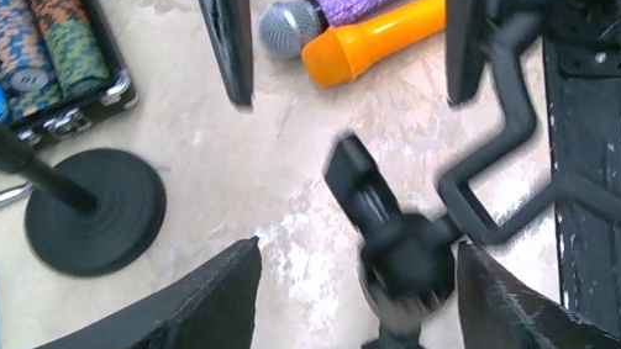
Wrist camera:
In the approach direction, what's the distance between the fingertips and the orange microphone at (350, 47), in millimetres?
Still 296 millimetres.
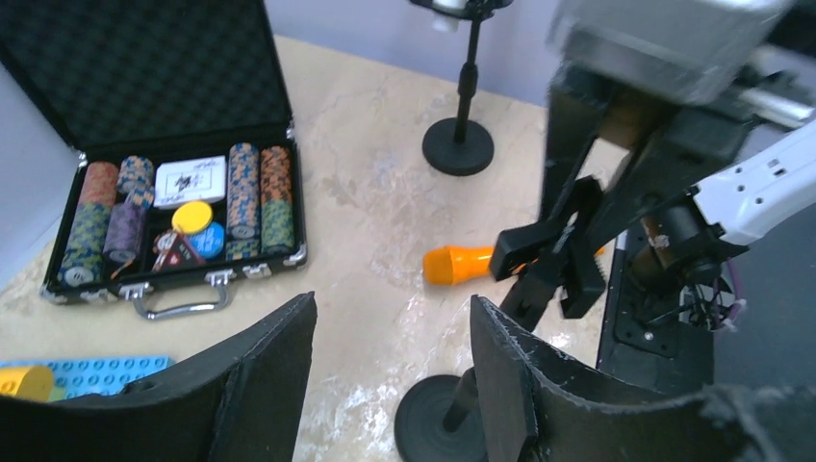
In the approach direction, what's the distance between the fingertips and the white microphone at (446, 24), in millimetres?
Still 335 millimetres.
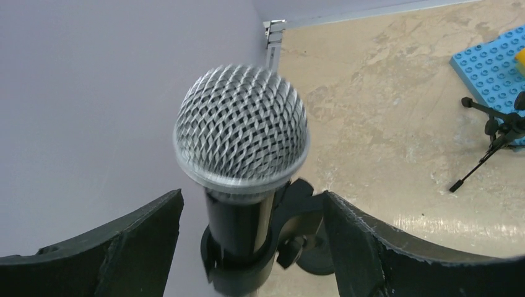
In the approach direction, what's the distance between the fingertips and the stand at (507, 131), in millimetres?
Still 166 millimetres.
